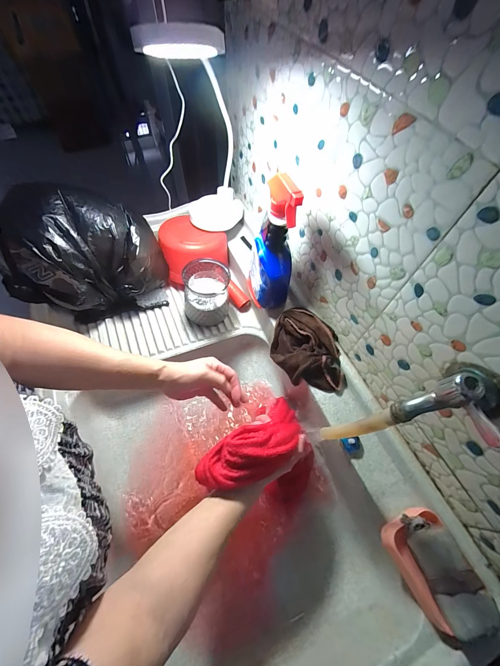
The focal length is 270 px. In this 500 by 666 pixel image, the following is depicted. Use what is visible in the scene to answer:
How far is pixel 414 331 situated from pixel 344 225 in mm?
183

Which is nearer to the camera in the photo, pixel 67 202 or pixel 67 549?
pixel 67 549

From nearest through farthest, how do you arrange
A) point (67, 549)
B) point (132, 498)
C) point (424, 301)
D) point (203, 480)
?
point (67, 549)
point (424, 301)
point (203, 480)
point (132, 498)

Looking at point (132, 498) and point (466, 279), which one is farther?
point (132, 498)

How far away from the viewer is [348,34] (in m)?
0.291

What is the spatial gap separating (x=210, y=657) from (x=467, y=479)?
19.83 inches

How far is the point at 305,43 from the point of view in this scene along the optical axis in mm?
348

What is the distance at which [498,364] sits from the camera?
26.6 cm

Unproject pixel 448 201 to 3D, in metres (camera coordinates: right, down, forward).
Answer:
(0.191, -0.127, 0.256)

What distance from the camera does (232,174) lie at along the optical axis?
2.413ft

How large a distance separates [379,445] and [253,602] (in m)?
0.371

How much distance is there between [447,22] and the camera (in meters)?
0.208

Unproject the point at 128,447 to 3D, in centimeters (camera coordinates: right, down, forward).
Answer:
(-27.6, 25.9, 60.3)

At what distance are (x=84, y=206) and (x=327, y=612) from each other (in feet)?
2.784

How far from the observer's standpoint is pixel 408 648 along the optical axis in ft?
1.142

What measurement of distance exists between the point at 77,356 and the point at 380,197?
0.443 metres

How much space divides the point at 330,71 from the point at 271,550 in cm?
78.1

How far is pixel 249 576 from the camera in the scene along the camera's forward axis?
0.508 metres

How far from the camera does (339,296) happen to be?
478mm

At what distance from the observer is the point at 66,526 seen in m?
0.210

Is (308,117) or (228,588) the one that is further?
(228,588)

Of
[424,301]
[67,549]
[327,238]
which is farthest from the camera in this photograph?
[327,238]

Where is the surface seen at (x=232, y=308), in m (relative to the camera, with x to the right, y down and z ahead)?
(-0.045, -0.063, 0.678)
